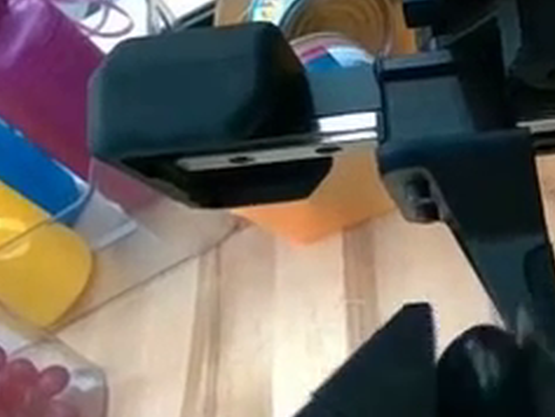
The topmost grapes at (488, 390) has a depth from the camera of 9.8 centimetres.
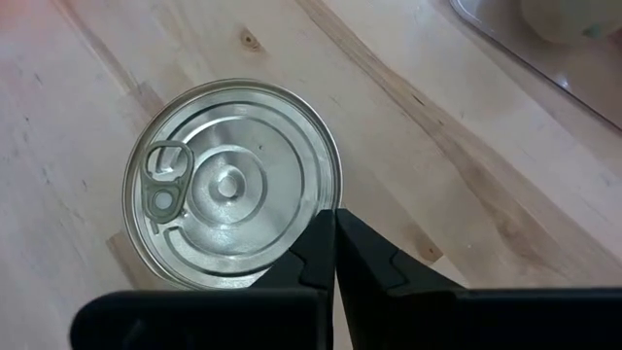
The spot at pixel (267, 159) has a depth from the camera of 13.1 centimetres.
